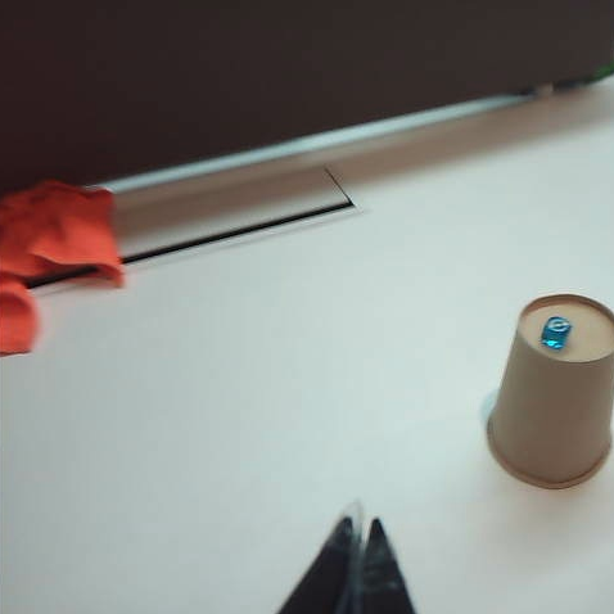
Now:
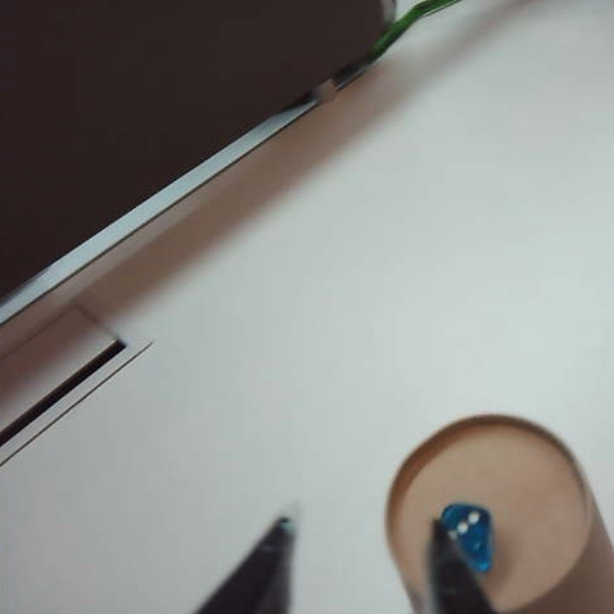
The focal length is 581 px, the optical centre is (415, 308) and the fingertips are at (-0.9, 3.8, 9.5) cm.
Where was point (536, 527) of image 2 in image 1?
[588, 344]
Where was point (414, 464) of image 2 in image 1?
[545, 302]
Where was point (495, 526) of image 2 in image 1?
[570, 335]
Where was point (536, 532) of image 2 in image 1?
[586, 346]
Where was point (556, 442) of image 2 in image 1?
out of view
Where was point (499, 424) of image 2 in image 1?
[590, 306]
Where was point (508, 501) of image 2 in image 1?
[580, 332]
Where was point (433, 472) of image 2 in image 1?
[552, 308]
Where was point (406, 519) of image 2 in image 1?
[533, 315]
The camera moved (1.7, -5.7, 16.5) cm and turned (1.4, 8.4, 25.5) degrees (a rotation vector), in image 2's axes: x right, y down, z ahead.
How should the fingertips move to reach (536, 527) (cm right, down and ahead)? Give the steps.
Same point in image 1: (588, 344)
Lens distortion: small
Corrected for the turn = (588, 344) rotated by (-1.4, -8.4, -25.5) degrees = (503, 299)
Parallax in y = 299 - 527 = -228 px
Pixels from centre = 299 - 308 = -9 px
Depth = (focal length · move down - pixels from centre · move ahead) / parallax = (581 · (-5.7) - (-9) · 16.5) / (-228) = (-3311.7 - (-148.5)) / (-228) = -3163.2 / (-228) = 13.9 cm
Right of the camera = (x - centre x) · depth / focal length = (536 - 415) · 13.9 / 581 = 2.9 cm
Down from the camera = (y - centre y) · depth / focal length = (527 - 308) · 13.9 / 581 = 5.2 cm
From the fingertips = (right, down, depth) - fingertips = (2.9, 5.2, 13.9) - (-0.9, 3.8, 9.5) = (3.8, 1.4, 4.4) cm
Between the fingers? no
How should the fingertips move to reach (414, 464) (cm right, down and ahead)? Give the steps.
Same point in image 1: (545, 302)
Lens distortion: small
Corrected for the turn = (545, 302) rotated by (-1.4, -8.4, -25.5) degrees = (449, 280)
Parallax in y = 280 - 464 = -184 px
Pixels from centre = 280 - 308 = -28 px
Depth = (focal length · move down - pixels from centre · move ahead) / parallax = (581 · (-5.7) - (-28) · 16.5) / (-184) = (-3311.7 - (-462)) / (-184) = -2849.7 / (-184) = 15.5 cm
Right of the camera = (x - centre x) · depth / focal length = (414 - 415) · 15.5 / 581 = 0.0 cm
Down from the camera = (y - centre y) · depth / focal length = (464 - 308) · 15.5 / 581 = 4.2 cm
From the fingertips = (right, down, depth) - fingertips = (0.0, 4.2, 15.5) - (-0.9, 3.8, 9.5) = (0.9, 0.4, 6.0) cm
Between the fingers? no
